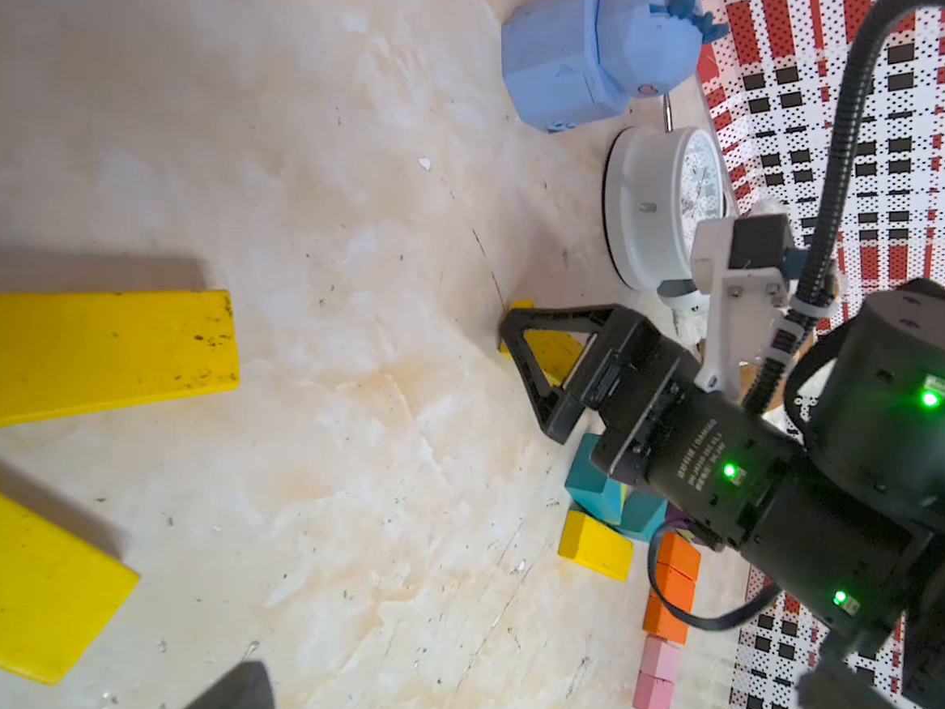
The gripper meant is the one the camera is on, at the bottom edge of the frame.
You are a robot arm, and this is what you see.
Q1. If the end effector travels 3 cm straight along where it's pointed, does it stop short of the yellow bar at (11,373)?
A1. yes

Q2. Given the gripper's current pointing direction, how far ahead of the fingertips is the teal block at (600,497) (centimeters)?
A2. about 22.9 cm

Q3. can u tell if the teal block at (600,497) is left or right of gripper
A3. right

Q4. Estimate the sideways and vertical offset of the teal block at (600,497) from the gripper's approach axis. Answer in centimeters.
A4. right: 4.4 cm, down: 13.9 cm

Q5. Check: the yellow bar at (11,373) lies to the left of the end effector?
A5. yes

